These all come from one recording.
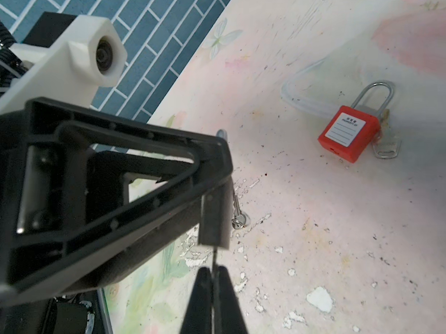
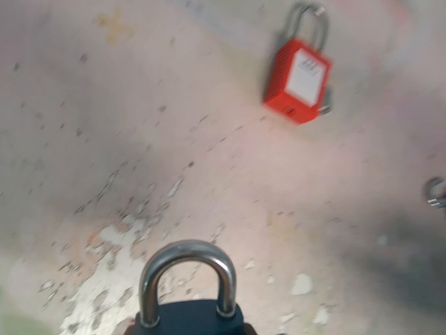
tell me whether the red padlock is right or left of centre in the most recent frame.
right
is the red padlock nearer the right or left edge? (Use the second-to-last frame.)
right
